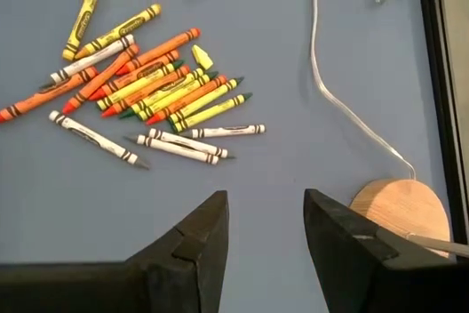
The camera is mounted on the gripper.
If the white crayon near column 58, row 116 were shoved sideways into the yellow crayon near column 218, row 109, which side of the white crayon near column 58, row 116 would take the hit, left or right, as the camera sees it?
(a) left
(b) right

(b)

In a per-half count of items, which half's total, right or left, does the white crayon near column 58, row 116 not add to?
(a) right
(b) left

(a)

